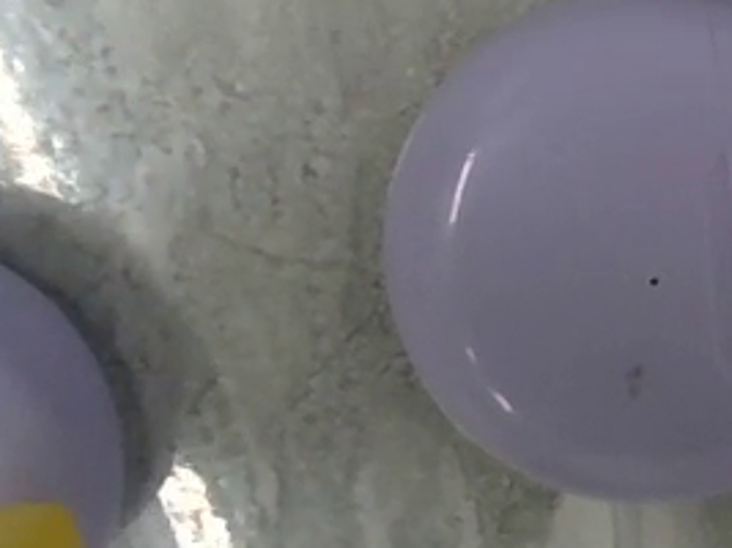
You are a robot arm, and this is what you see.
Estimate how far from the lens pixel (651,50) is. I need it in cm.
Estimated at 8.9 centimeters.
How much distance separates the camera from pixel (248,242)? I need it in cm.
The camera is 11.9 centimeters from pixel (248,242).
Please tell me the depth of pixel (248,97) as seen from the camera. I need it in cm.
The camera is 11.4 centimeters from pixel (248,97).
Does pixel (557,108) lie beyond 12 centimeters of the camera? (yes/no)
No.
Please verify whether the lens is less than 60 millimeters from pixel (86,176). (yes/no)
No.
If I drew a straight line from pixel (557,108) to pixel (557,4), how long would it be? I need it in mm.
I'd say 12 millimeters.
